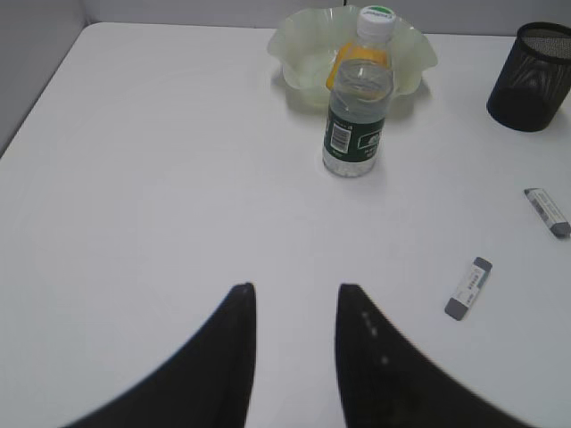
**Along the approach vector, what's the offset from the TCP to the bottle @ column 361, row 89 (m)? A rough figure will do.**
0.31 m forward.

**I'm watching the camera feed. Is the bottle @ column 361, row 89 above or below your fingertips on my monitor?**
In the 2D image, the bottle @ column 361, row 89 is above the fingertips.

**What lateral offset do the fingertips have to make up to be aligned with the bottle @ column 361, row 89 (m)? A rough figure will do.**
Probably 0.06 m to the right.

